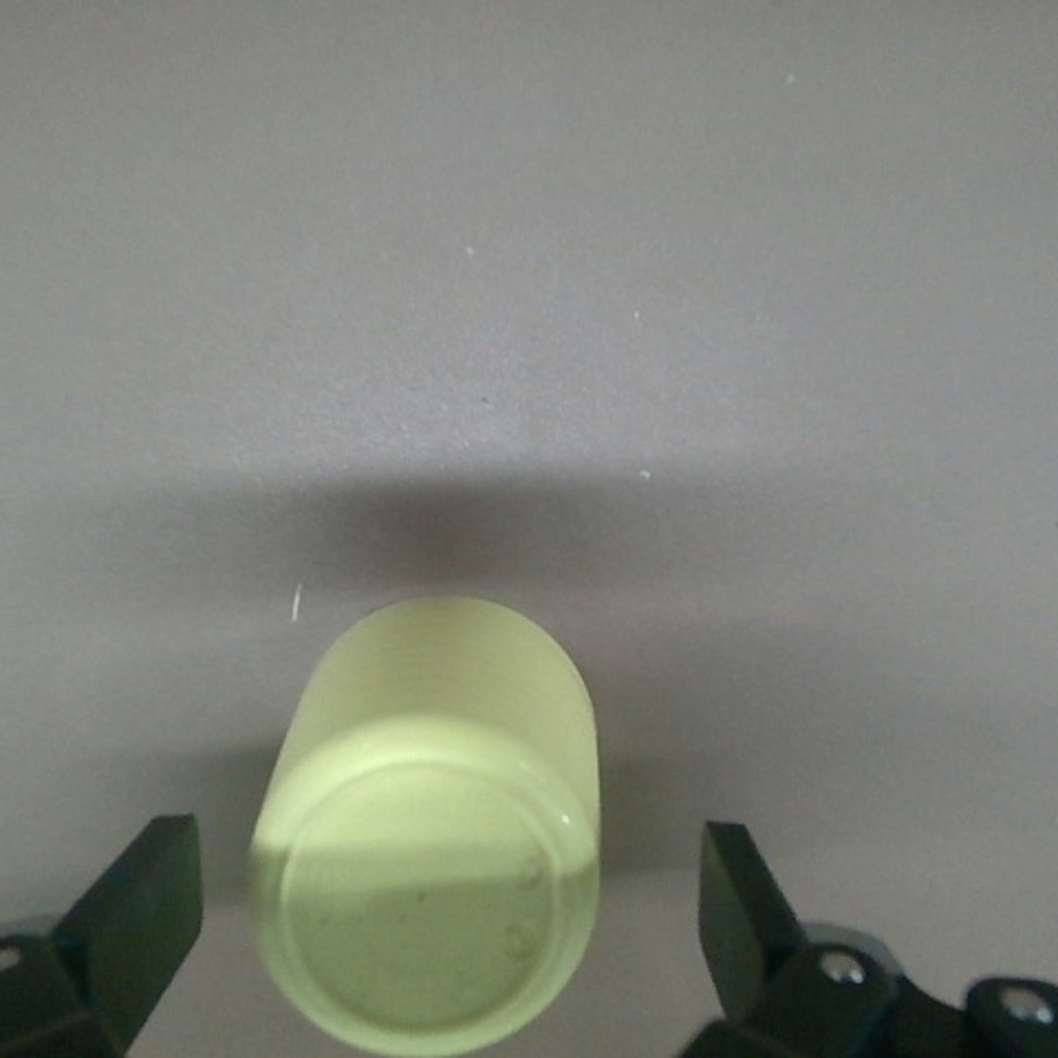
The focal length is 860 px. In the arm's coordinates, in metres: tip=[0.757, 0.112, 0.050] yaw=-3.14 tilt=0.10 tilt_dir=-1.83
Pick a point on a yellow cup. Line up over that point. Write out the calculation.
Yellow cup: at (424, 858)
Where the gripper would land: (458, 842)
Gap right in the picture ~ -0.004 m
Gap up in the picture ~ 0.010 m
Picture right, in the arm's axes = (cos(yaw), sin(yaw)) = (cos(-3.14), sin(-3.14)) = (-1.000, -0.002)
Picture up, in the arm's axes = (-sin(yaw), cos(yaw)) = (0.002, -1.000)
Move = gap right * picture right + gap up * picture up = -0.004 * (-1.000, -0.002) + 0.010 * (0.002, -1.000) = (0.004, -0.010) m
Target = tip + move = (0.757, 0.112) + (0.004, -0.010) = (0.761, 0.102) m
Distance to move = sqrt(0.004**2 + (-0.010)**2) = 0.011 m
Lined up already (within 0.02 m)? 0.011 < 0.02, so yes
